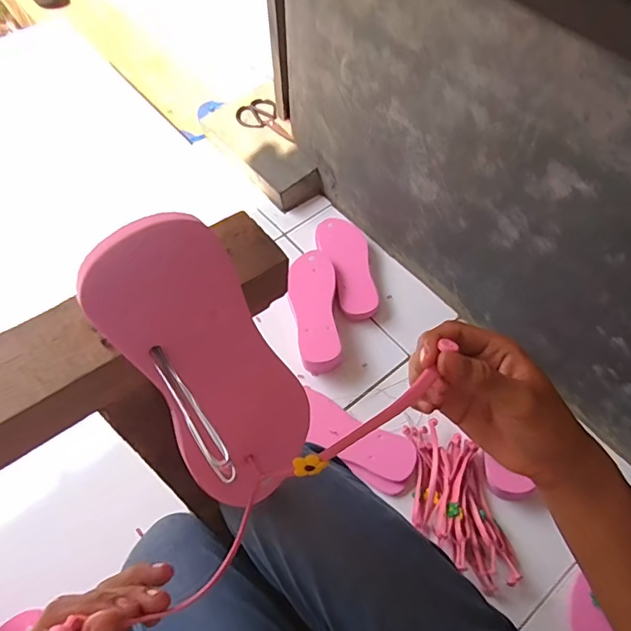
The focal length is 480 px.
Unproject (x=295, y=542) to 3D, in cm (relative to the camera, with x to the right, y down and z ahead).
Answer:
(-1.8, 20.6, 43.3)

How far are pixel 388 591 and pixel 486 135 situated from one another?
578 millimetres

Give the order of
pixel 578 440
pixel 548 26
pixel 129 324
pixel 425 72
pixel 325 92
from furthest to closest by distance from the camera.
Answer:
1. pixel 325 92
2. pixel 425 72
3. pixel 548 26
4. pixel 578 440
5. pixel 129 324

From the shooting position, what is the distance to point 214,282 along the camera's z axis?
26.3 cm

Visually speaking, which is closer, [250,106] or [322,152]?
[322,152]

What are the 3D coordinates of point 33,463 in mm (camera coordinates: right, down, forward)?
(-463, 244, 784)

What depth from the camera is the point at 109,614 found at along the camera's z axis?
0.239 metres

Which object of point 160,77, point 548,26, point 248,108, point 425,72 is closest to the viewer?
point 548,26

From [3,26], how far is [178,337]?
96.88 inches

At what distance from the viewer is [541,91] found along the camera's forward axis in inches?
22.32

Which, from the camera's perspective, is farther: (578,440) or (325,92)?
(325,92)

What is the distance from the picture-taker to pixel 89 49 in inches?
59.22

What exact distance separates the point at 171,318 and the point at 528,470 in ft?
0.862

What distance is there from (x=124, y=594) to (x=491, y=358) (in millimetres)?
263

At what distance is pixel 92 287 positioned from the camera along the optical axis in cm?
22.5

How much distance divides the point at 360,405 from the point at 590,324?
0.383 m

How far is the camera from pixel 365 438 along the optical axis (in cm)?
77.8

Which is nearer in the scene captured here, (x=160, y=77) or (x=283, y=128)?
(x=283, y=128)

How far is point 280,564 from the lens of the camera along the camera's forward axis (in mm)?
439

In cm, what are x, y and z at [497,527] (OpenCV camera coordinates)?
(26.8, 31.2, 70.2)

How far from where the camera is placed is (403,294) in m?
0.952

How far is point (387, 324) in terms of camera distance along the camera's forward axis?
3.053 ft

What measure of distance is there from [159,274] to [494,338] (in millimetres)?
221
